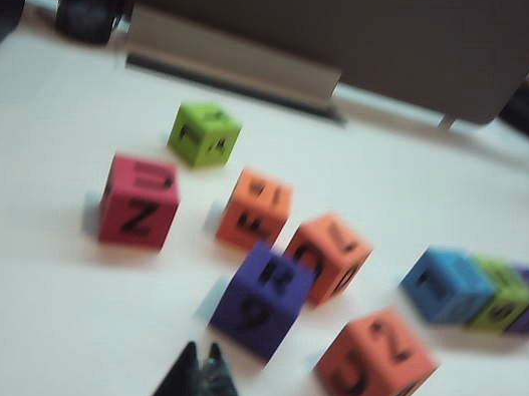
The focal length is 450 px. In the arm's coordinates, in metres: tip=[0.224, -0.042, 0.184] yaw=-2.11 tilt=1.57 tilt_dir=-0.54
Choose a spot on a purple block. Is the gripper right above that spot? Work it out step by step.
Purple block: at (264, 297)
Spot straight below the gripper: below the image
Error right in the image ≈ 0.062 m
Error up in the image ≈ 0.163 m
Image right, in the arm's axes = (cos(yaw), sin(yaw)) = (cos(-2.11), sin(-2.11)) = (-0.513, -0.858)
Image up, in the arm's axes = (-sin(yaw), cos(yaw)) = (0.858, -0.513)
Move = error right * image right + error up * image up = 0.062 * (-0.513, -0.858) + 0.163 * (0.858, -0.513) = (0.108, -0.137) m
Goal = tip + move = (0.224, -0.042) + (0.108, -0.137) = (0.332, -0.179) m
Length of the move = sqrt(0.108^2 + (-0.137)^2) = 0.174 m
Lined up (within 0.02 m)? 0.174 >= 0.02, so no
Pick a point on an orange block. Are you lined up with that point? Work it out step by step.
Orange block: at (375, 362)
Spot straight below the gripper: below the image
Error right in the image ≈ 0.140 m
Error up in the image ≈ 0.138 m
Image right, in the arm's axes = (cos(yaw), sin(yaw)) = (cos(-2.11), sin(-2.11)) = (-0.513, -0.858)
Image up, in the arm's axes = (-sin(yaw), cos(yaw)) = (0.858, -0.513)
Move = error right * image right + error up * image up = 0.140 * (-0.513, -0.858) + 0.138 * (0.858, -0.513) = (0.047, -0.191) m
Goal = tip + move = (0.224, -0.042) + (0.047, -0.191) = (0.271, -0.233) m
Length of the move = sqrt(0.047^2 + (-0.191)^2) = 0.197 m
Lined up (within 0.02 m)? 0.197 >= 0.02, so no
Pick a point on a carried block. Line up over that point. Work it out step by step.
Carried block: at (140, 202)
Spot straight below the gripper: below the image
Error right in the image ≈ -0.037 m
Error up in the image ≈ 0.224 m
Image right, in the arm's axes = (cos(yaw), sin(yaw)) = (cos(-2.11), sin(-2.11)) = (-0.513, -0.858)
Image up, in the arm's axes = (-sin(yaw), cos(yaw)) = (0.858, -0.513)
Move = error right * image right + error up * image up = -0.037 * (-0.513, -0.858) + 0.224 * (0.858, -0.513) = (0.211, -0.083) m
Goal = tip + move = (0.224, -0.042) + (0.211, -0.083) = (0.435, -0.125) m
Length of the move = sqrt(0.211^2 + (-0.083)^2) = 0.227 m
Lined up to begin with (within 0.02 m)? 0.227 >= 0.02, so no
